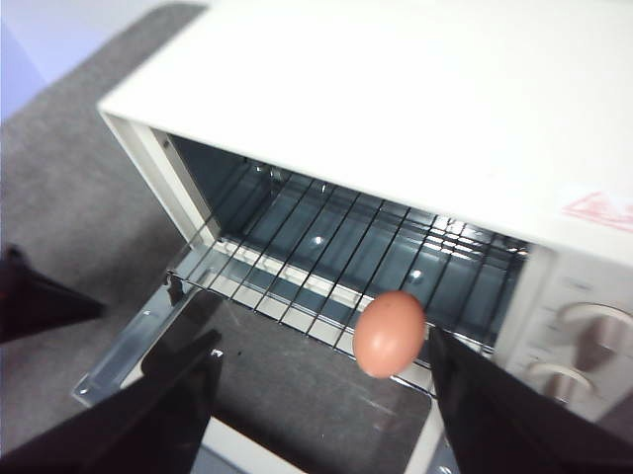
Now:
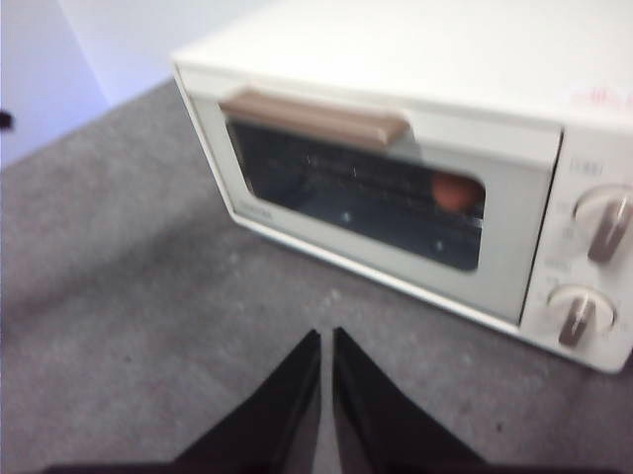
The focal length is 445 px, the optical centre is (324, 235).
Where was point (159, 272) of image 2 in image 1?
[119, 312]
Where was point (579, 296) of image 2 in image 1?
[560, 373]
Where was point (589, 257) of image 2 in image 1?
[576, 366]
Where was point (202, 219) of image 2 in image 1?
[158, 242]
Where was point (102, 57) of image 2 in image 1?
[19, 18]
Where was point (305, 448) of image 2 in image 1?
on the gripper
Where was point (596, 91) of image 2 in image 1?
[589, 200]
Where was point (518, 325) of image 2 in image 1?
hidden
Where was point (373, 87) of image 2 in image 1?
[340, 177]
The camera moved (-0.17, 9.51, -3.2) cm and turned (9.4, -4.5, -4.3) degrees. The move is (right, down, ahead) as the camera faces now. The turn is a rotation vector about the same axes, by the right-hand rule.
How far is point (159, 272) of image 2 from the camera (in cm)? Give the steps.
Same point in image 1: (119, 312)
Lens distortion: small
Without the rotation = (119, 312) rotated by (-9.4, 4.5, 4.3) degrees = (145, 371)
Parallax in y = 371 - 272 = 99 px
Pixels from centre = 371 - 235 = 136 px
Depth = (focal length * move down - pixels from centre * move ahead) / parallax = (445 * 9.51 - 136 * (-3.2)) / 99 = (4231.95 - (-435.2)) / 99 = 4667.15 / 99 = 47.1 cm
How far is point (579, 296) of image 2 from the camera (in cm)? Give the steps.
Same point in image 1: (560, 373)
Lens distortion: small
Without the rotation = (560, 373) rotated by (-9.4, 4.5, 4.3) degrees = (611, 489)
Parallax in y = 489 - 296 = 193 px
Pixels from centre = 489 - 235 = 254 px
Depth = (focal length * move down - pixels from centre * move ahead) / parallax = (445 * 9.51 - 254 * (-3.2)) / 193 = (4231.95 - (-812.8)) / 193 = 5044.75 / 193 = 26.1 cm
